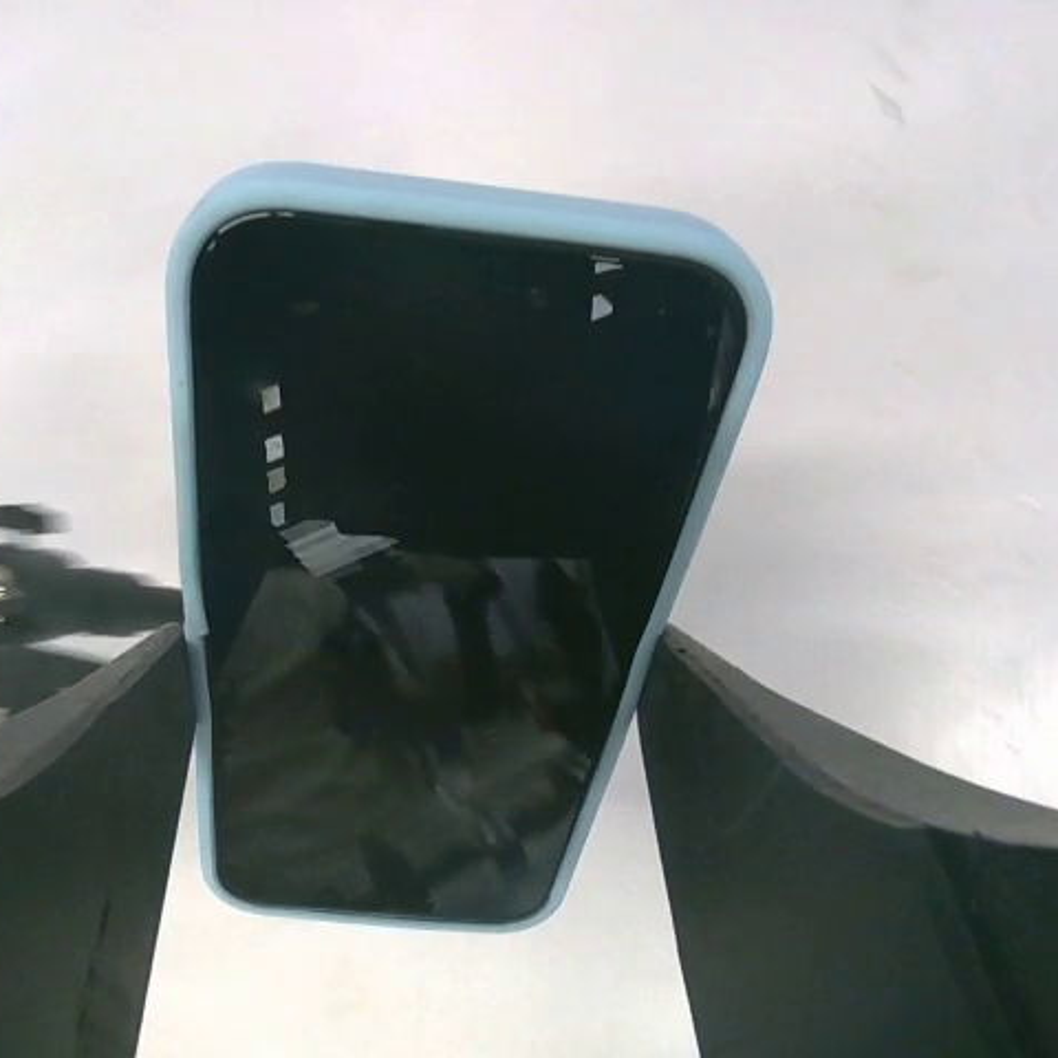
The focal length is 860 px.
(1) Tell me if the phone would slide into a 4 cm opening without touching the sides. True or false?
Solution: false
